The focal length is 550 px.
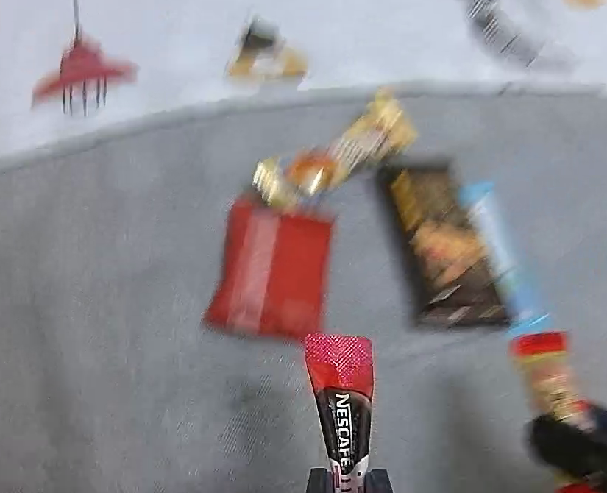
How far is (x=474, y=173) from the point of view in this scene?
1.149 ft

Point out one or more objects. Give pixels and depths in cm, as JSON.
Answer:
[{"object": "blue bar", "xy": [505, 254], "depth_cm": 30.2}, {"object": "red packet", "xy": [274, 273], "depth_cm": 27.1}, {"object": "gold candy", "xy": [337, 162], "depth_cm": 31.5}, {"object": "dark chocolate bar", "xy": [442, 243], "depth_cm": 28.8}]

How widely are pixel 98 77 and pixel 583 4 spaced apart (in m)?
0.489

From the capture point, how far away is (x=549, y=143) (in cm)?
38.9

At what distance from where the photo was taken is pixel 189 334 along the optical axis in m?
0.251

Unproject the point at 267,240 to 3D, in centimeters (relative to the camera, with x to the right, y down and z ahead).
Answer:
(-1.9, -0.3, 28.2)

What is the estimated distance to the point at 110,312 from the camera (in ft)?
0.838

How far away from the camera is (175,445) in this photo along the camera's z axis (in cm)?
21.5

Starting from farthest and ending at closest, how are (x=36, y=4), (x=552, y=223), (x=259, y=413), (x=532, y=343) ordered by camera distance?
(x=36, y=4) → (x=552, y=223) → (x=259, y=413) → (x=532, y=343)

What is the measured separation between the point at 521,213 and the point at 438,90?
0.133 m

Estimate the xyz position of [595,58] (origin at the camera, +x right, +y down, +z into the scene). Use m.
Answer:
(0.297, -0.213, 0.496)

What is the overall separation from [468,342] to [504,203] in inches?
4.52

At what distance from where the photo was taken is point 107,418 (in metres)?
0.220

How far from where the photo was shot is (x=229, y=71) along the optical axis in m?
0.388

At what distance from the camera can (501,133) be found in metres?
0.385

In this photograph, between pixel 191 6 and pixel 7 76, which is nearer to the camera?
pixel 7 76

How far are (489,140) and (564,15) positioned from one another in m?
0.252

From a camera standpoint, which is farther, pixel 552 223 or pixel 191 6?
pixel 191 6
